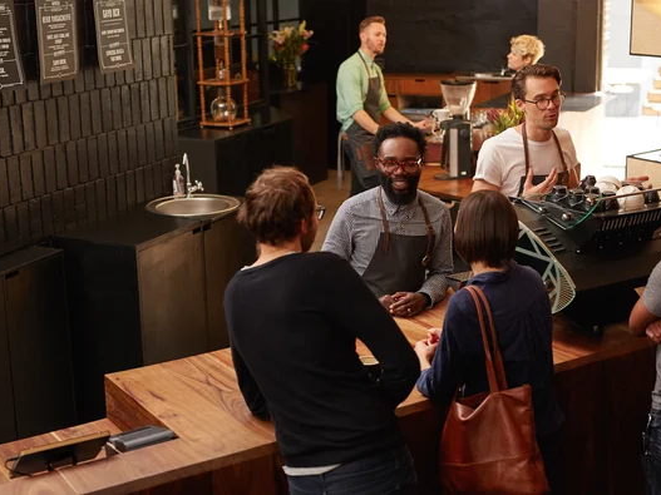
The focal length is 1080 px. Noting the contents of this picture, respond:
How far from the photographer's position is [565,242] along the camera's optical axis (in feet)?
10.5

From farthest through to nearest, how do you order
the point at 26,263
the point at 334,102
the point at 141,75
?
the point at 334,102
the point at 141,75
the point at 26,263

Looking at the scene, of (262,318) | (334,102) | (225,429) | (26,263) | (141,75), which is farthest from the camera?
(334,102)

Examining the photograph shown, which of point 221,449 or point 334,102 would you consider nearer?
point 221,449

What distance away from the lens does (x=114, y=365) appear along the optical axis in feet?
16.1

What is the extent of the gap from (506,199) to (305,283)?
2.17 feet

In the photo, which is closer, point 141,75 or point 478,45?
point 141,75

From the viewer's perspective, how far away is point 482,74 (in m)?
11.4

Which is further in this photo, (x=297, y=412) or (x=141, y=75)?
(x=141, y=75)

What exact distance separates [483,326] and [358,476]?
0.48 m

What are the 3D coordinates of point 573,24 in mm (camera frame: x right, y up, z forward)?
(2758, 2531, 12189)

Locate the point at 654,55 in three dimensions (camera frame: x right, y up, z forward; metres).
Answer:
(1.54, 0.91, 5.11)

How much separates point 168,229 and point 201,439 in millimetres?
2340

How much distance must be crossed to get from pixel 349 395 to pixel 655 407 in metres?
1.07

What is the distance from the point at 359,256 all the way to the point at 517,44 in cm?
474

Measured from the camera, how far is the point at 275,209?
2443 mm

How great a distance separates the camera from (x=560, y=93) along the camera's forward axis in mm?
4196

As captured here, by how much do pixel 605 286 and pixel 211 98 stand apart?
18.7ft

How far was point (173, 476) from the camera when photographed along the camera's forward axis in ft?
8.49

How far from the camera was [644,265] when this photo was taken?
3.26 metres

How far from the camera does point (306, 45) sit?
32.8 ft

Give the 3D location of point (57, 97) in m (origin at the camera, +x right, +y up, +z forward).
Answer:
(-1.24, 0.68, 4.86)

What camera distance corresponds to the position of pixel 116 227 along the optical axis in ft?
16.7
